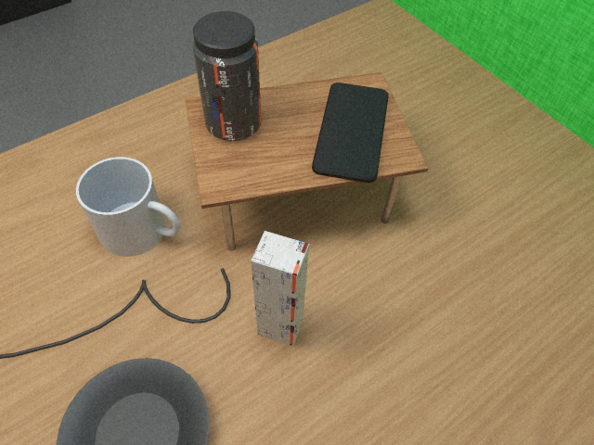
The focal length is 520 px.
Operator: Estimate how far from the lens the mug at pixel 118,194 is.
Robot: approximately 708 mm
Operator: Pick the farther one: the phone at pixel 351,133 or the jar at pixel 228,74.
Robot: the phone
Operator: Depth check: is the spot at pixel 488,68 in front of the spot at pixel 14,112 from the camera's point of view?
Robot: yes
